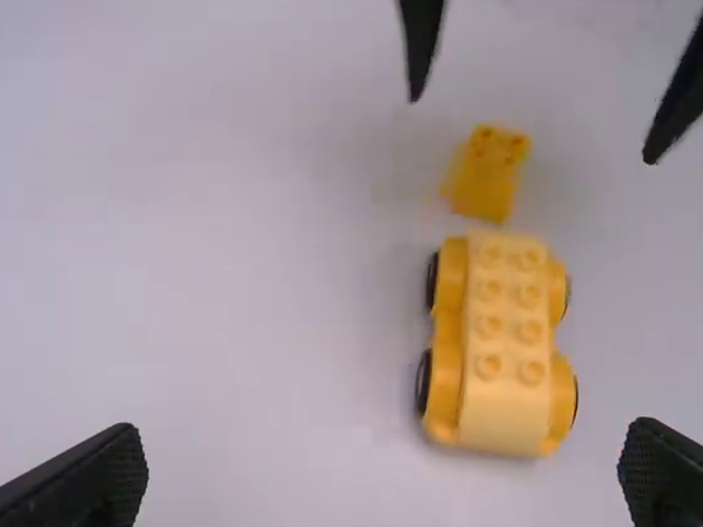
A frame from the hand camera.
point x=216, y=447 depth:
20.4 cm
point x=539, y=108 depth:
30.9 cm
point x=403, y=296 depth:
24.0 cm
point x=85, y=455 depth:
8.0 cm
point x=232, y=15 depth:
35.4 cm
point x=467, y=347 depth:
18.5 cm
